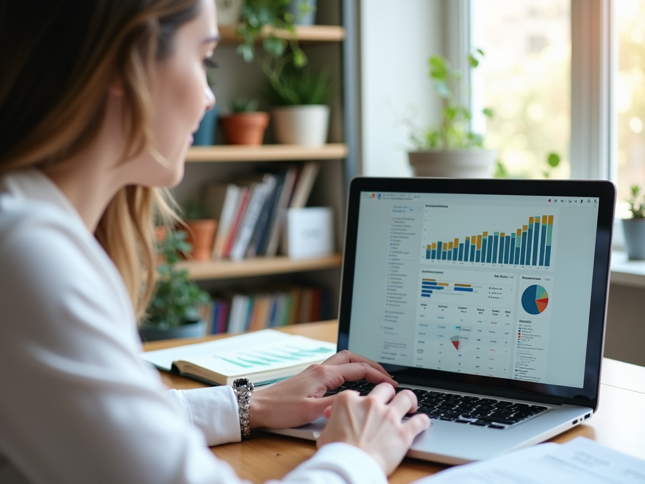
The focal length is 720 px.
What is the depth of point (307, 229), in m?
2.496
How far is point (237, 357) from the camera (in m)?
1.244
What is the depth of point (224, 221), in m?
2.391
